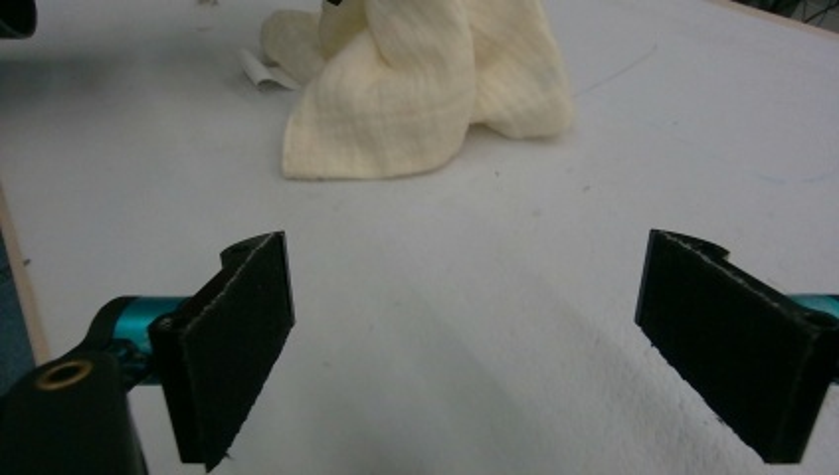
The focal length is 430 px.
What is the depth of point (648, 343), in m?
0.16
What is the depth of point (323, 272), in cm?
17.7
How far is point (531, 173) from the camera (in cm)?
21.9
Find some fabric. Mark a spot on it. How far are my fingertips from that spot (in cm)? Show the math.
Where the fingertips would meet: at (453, 262), depth ≈ 11.2 cm
Fabric: at (414, 68), depth ≈ 21.2 cm
Ahead = object depth − fingertip depth = 21.2 − 11.2 = 10.0 cm
Right of the fingertips ≈ -1.1 cm
Down from the fingertips ≈ -9.0 cm
Straight-line distance = √(ahead² + right² + down²) = √(10.0² + (-1.1)² + (-9.0)²) = 13.5 cm
